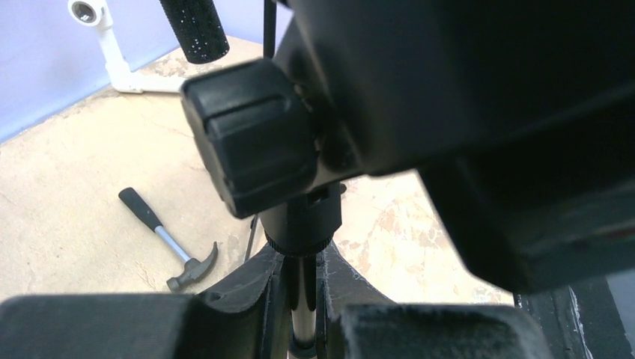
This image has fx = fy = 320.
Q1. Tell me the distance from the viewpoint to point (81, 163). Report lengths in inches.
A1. The camera is separated from point (81, 163) by 17.2 in.

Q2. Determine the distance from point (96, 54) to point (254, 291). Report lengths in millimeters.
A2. Measured in 3D, the distance from point (96, 54) to point (254, 291) is 667 mm.

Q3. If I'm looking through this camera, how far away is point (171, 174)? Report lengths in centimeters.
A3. Looking through the camera, point (171, 174) is about 44.2 cm away.

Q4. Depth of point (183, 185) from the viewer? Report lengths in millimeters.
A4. From the viewpoint of this photo, point (183, 185) is 430 mm away.

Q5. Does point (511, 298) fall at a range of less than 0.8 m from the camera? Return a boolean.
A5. True

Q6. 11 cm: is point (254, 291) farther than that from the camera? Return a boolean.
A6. False

